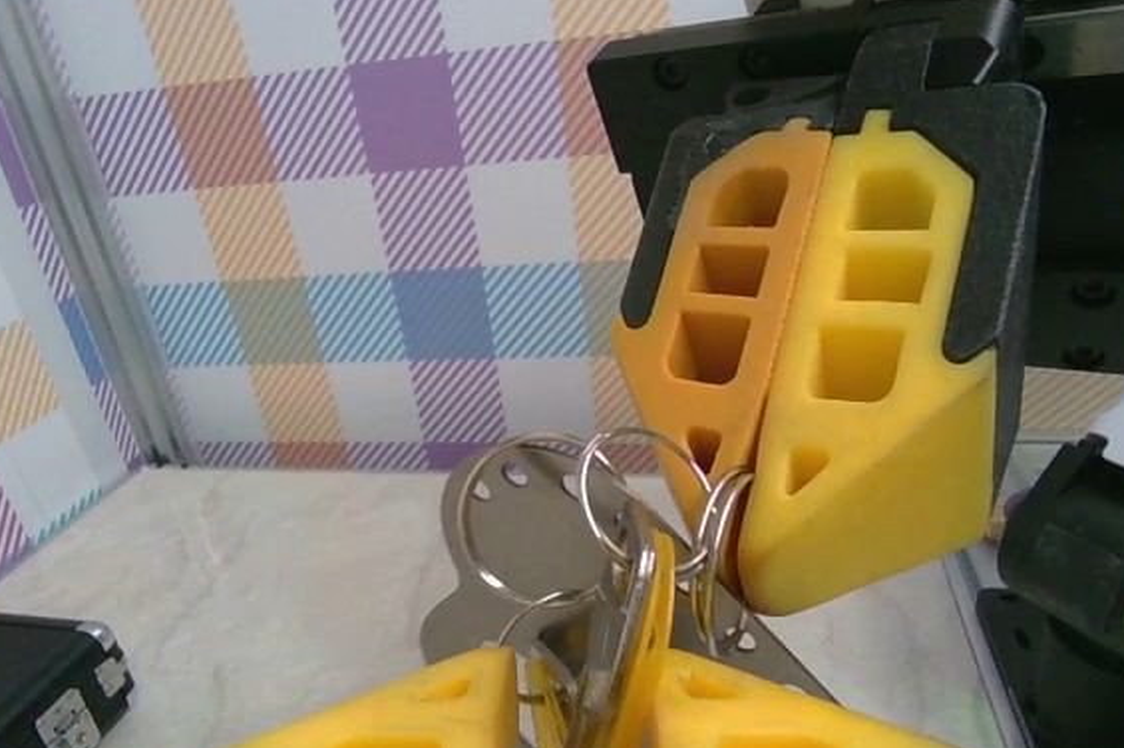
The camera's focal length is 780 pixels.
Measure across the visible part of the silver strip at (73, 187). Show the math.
True size: about 5.4 cm
Endpoints: (41, 200), (100, 177)
Apparent size = sqrt((100 - 41)^2 + (200 - 177)^2) = 63 px
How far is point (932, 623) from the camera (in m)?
0.47
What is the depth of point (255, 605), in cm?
55.5
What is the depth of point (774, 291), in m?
0.10
